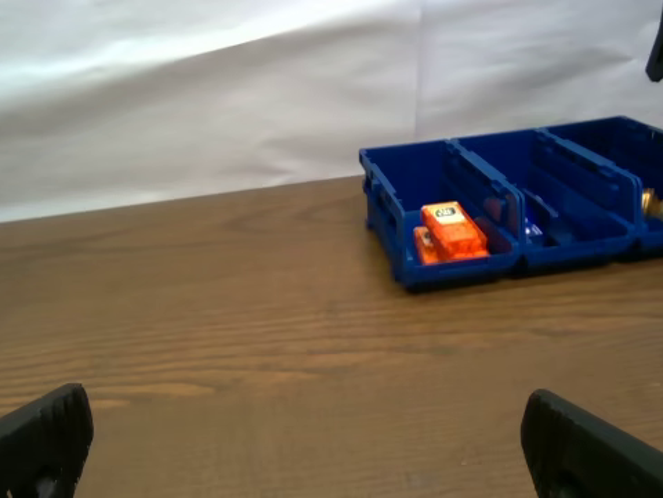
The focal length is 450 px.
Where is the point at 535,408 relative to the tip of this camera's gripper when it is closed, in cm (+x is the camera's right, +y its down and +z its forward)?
(4.7, -0.4, -0.5)

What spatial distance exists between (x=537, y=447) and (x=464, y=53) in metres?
0.563

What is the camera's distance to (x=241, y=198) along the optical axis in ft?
1.941

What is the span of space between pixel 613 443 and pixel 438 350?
0.897 ft

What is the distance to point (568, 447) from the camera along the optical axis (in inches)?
3.10

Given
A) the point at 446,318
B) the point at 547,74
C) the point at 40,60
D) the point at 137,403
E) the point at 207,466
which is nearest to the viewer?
the point at 207,466

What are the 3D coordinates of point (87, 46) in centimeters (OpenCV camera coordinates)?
(-28.4, -23.6, 49.8)

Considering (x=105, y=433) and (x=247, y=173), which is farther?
(x=247, y=173)

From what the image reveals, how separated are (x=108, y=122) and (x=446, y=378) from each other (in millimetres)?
490

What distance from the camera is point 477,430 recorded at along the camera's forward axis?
0.281 m

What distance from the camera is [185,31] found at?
1.660ft

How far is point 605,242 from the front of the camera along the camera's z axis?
1.278ft

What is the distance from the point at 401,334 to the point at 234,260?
19.7 centimetres

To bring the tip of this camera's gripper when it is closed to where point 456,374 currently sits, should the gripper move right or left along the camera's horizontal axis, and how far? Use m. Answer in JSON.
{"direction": "right", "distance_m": 0.094}

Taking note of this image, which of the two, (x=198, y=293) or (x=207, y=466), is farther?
(x=198, y=293)

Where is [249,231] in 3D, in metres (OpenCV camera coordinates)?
(-0.096, -0.020, 0.514)

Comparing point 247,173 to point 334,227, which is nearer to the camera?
point 334,227

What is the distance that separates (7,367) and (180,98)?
35.1 centimetres

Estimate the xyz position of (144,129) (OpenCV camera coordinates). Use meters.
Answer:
(-0.238, -0.152, 0.551)

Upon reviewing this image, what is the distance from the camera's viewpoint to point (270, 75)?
541 mm

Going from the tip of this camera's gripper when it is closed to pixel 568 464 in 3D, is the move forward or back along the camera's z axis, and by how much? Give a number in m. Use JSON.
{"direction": "back", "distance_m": 0.018}

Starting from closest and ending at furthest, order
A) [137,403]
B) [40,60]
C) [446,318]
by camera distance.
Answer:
[137,403]
[446,318]
[40,60]

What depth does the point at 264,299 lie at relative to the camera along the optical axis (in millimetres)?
404

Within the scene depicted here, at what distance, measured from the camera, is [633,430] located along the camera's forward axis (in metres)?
0.276

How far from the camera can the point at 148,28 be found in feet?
1.638

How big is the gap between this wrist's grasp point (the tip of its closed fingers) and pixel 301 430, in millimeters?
206

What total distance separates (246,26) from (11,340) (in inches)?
16.14
